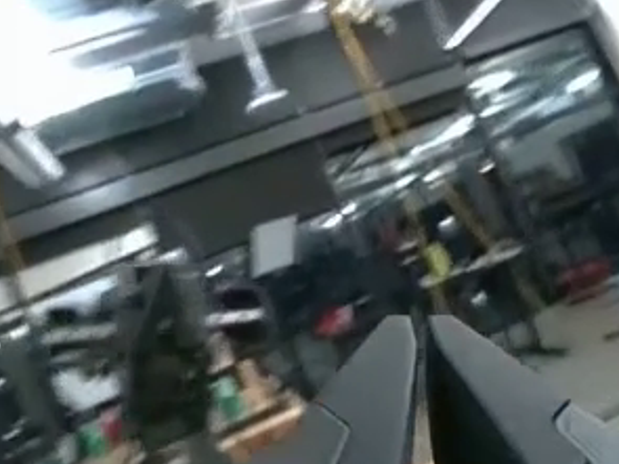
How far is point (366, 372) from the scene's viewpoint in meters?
0.083

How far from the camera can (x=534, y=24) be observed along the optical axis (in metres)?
4.995

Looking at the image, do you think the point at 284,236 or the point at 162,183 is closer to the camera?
the point at 284,236

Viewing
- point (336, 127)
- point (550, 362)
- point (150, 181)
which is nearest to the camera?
point (550, 362)

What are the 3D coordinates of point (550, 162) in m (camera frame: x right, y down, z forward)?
(1.758, -0.504, 4.850)

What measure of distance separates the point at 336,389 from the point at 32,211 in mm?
4367

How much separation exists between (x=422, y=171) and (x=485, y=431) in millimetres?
4713

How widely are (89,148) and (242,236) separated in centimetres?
105.8

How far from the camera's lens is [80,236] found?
416.1 centimetres

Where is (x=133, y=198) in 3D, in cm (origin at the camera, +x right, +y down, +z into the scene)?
(-106.2, -20.3, 426.3)

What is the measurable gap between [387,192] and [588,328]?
1594mm

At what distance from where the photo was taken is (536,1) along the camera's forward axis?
502.6cm

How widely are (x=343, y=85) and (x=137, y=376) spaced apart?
4.251 m

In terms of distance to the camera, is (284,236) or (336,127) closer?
(284,236)

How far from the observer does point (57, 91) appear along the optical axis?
381.9 cm

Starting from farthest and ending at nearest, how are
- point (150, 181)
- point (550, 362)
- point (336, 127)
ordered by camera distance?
point (336, 127) > point (150, 181) > point (550, 362)

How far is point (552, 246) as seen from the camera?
477.7cm

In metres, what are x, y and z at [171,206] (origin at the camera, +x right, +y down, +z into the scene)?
(-0.846, -0.155, 4.315)

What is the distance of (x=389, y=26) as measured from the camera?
15.676 ft

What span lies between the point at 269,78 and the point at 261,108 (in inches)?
8.13

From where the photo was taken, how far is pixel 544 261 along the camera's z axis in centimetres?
475.3

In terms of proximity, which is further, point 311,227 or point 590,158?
point 590,158

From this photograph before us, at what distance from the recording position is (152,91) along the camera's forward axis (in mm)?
4103
